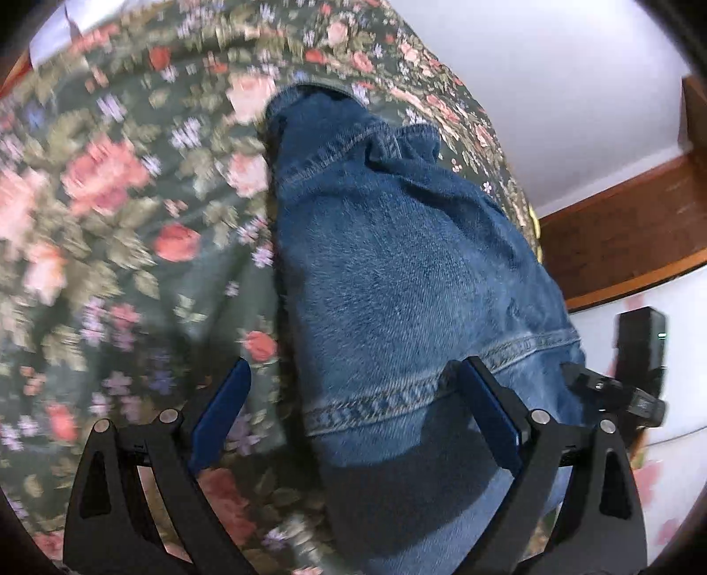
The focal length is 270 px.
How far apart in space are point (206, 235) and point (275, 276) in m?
0.05

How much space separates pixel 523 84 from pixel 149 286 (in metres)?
1.69

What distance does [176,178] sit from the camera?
0.14m

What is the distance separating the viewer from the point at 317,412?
0.350ft

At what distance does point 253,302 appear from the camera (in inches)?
6.24

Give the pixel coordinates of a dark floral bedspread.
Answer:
(111, 199)

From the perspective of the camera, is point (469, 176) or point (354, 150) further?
point (469, 176)

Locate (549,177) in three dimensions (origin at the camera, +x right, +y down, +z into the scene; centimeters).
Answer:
(147.3, -80.8, 153.4)

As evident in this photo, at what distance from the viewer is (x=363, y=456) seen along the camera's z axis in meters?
0.10

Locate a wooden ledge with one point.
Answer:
(628, 239)

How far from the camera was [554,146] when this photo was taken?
1260 millimetres

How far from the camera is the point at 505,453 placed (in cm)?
6.6

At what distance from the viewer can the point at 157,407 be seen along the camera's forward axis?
0.11 metres

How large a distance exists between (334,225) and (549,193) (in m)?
2.35

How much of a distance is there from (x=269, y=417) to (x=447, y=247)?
135 millimetres

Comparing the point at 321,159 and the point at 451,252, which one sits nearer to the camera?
the point at 451,252

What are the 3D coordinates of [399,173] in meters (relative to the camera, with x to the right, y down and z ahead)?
(0.026, -0.064, 0.147)

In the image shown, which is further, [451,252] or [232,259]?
[232,259]

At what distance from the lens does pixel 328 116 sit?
0.521 ft
